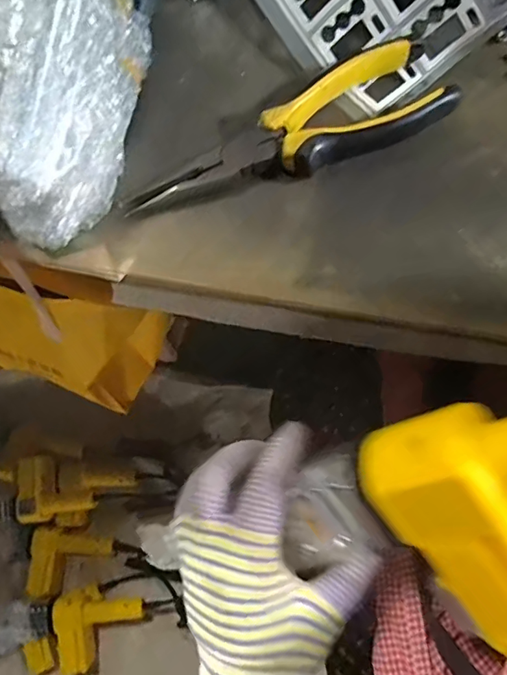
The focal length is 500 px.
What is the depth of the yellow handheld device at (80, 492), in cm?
94.6
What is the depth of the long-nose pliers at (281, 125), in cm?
27.3
